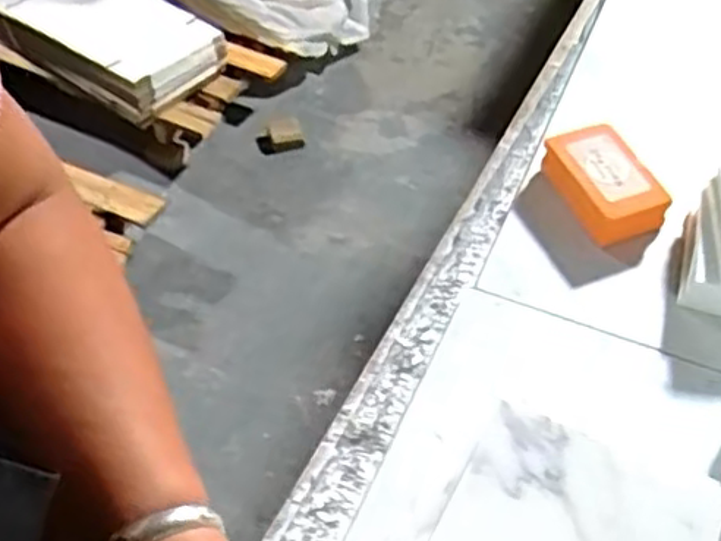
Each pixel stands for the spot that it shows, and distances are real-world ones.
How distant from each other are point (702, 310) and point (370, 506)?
26.2 centimetres

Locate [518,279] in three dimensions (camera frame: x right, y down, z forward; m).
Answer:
(0.110, 0.006, 0.577)

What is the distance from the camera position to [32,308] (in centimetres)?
33.8

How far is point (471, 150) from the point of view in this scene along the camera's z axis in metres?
1.587

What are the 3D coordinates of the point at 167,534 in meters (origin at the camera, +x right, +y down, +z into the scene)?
(-0.071, 0.099, 0.318)

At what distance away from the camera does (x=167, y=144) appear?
5.206 feet

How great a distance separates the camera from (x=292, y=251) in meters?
1.560

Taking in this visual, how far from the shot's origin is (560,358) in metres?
0.533

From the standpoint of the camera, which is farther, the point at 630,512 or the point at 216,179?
the point at 216,179

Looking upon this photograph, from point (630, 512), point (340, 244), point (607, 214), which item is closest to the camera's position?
point (630, 512)

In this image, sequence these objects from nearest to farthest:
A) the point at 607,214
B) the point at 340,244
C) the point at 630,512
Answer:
the point at 630,512
the point at 607,214
the point at 340,244

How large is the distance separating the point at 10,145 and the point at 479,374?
29.8cm

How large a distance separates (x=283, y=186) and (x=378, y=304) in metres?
0.304

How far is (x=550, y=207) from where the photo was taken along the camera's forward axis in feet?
2.023

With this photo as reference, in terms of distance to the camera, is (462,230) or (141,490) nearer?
(141,490)

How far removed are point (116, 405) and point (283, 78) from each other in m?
1.349

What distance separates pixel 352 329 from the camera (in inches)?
56.41

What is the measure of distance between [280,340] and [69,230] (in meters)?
1.070

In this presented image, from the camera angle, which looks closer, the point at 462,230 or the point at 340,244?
the point at 462,230

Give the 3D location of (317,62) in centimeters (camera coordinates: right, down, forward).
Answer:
(-7.1, -38.3, 167.4)

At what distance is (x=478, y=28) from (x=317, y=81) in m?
0.329

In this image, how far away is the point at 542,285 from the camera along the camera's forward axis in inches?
22.47

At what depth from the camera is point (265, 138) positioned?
1637mm
